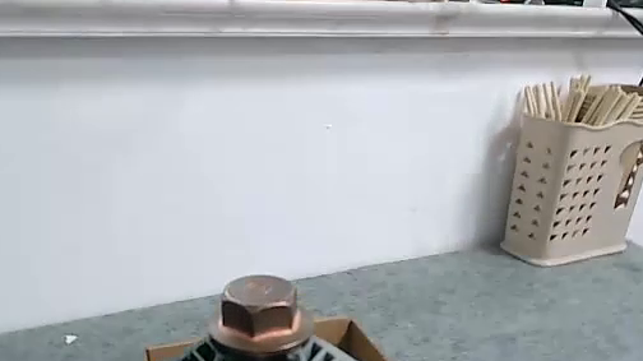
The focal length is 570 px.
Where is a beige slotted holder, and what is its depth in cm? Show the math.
Position in the image: (576, 169)
Edge pixels: (568, 262), (590, 127)
Size in the image = √((590 - 568)² + (262 - 127)²) = 137 px
Physical size ≈ 15.6 cm
Distance = focal length × physical size / size in the image = 570 × 15.6 / 137 = 64.9 cm
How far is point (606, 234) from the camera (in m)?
0.71
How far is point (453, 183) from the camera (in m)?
0.66
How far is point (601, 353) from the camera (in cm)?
50.0
